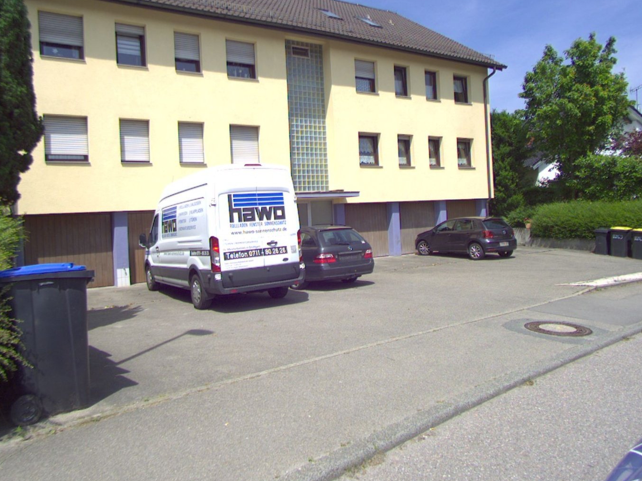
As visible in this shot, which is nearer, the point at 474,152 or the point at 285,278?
the point at 285,278

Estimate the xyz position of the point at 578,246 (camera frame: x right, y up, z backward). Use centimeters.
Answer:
(1009, -18, -1991)

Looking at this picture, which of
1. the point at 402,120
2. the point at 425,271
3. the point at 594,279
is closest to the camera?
the point at 594,279

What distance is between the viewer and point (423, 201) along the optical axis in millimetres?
20704

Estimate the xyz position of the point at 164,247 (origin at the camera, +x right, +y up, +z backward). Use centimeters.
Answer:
(-373, -17, -1086)

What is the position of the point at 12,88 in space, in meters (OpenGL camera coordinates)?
(-4.19, 1.99, -5.90)

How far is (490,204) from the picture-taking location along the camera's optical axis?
24.7 meters

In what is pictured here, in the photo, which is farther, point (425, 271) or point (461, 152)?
point (461, 152)

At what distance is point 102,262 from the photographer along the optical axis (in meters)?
13.2

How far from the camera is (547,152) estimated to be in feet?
73.3

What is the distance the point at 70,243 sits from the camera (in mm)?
12685

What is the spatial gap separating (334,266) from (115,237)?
21.8ft

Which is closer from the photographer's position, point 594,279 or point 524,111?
point 594,279

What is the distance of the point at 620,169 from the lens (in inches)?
773

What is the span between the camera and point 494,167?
22.5 meters

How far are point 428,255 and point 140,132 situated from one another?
11.4 metres

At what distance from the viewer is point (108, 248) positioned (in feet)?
43.5

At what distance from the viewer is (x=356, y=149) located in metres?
17.9

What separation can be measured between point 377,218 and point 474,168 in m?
5.66

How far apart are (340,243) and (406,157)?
9.88 meters

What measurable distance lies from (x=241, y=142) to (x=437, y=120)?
9200 millimetres

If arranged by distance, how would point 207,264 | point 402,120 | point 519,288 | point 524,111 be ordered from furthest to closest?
point 524,111 → point 402,120 → point 519,288 → point 207,264

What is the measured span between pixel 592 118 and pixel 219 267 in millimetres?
18565
